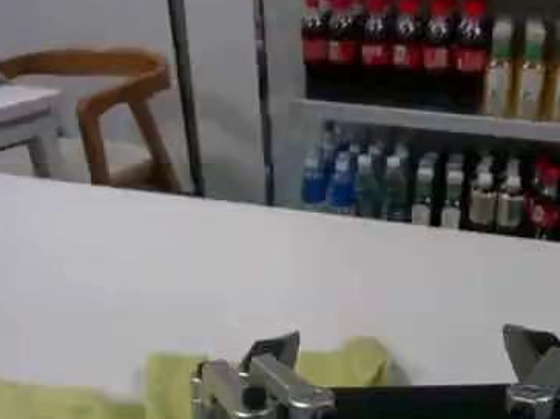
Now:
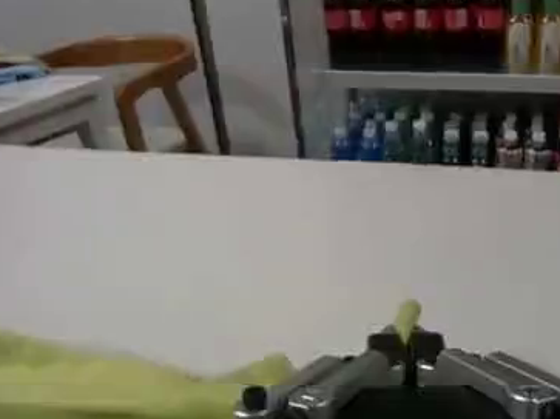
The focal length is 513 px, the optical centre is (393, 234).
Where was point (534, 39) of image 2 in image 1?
[513, 84]
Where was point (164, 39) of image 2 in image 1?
[136, 54]
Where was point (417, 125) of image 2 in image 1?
[391, 161]
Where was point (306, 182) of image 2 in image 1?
[252, 231]
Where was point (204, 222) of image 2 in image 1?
[127, 274]
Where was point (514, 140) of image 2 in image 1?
[489, 184]
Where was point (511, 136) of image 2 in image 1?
[486, 179]
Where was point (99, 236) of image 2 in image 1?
[2, 284]
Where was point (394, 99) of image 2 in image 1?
[370, 132]
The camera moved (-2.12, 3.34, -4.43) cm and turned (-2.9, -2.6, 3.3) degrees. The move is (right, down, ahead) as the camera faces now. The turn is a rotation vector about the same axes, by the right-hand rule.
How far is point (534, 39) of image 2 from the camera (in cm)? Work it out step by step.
In image 1: (513, 84)
Lens distortion: small
Without the rotation = (513, 84) rotated by (2.9, 2.6, -3.3) degrees = (530, 46)
Disparity in y = 46 − 39 = 7 px, too small to triangulate
Depth ≈ 114.8 cm
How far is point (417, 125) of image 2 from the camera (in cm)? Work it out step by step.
In image 1: (391, 161)
Lens distortion: small
Without the rotation = (391, 161) rotated by (2.9, 2.6, -3.3) degrees = (409, 134)
Disparity in y = 134 − 125 = 9 px, too small to triangulate
Depth ≈ 129.3 cm
